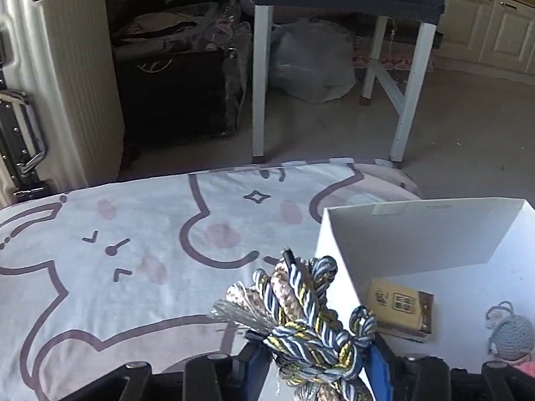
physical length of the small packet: 7.4 centimeters
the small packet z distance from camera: 37.9 centimeters
